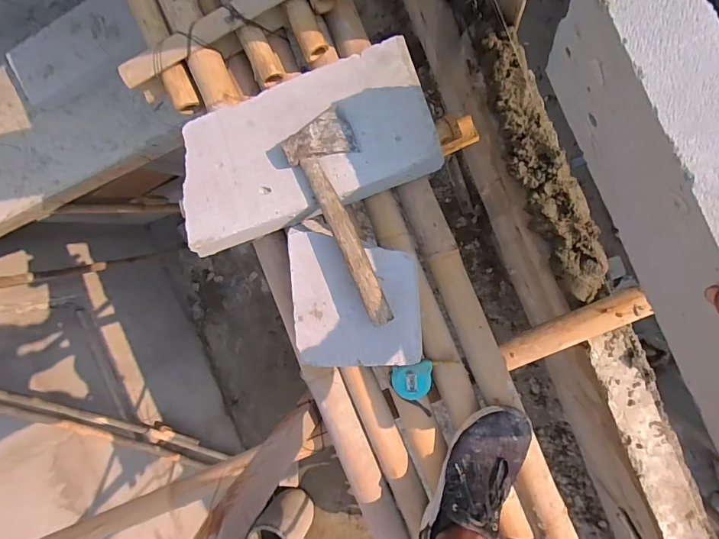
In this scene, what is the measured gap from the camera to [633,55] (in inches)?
14.13

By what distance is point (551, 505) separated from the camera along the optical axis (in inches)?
28.35

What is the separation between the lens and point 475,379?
74.1 cm

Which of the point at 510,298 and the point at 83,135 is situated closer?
the point at 510,298

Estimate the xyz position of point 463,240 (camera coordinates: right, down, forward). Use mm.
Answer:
(339, -95, 1384)

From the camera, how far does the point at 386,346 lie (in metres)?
0.677

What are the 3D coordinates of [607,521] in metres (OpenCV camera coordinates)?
(0.810, 0.823, 1.369)

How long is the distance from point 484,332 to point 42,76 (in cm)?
174.2

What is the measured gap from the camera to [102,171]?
1.648m

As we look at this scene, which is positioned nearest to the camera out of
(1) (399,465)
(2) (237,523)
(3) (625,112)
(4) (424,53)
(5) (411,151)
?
(3) (625,112)

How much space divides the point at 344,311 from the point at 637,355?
1.843ft

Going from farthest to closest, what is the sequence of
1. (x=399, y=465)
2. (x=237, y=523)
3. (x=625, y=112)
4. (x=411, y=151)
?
(x=399, y=465) > (x=411, y=151) > (x=237, y=523) > (x=625, y=112)

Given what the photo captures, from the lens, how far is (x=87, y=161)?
1.642 meters

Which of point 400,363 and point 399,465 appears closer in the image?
point 400,363

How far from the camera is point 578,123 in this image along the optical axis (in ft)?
1.683

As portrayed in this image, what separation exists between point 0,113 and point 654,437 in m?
2.356

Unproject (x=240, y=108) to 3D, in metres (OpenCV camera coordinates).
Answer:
(-0.186, -0.253, 0.688)

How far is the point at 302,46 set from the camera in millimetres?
713

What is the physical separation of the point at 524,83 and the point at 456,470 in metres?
0.674

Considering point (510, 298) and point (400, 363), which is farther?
point (510, 298)

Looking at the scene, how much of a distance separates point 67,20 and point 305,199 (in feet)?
4.822

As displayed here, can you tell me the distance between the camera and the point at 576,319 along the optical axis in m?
0.752

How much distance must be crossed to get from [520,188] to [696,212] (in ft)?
1.530
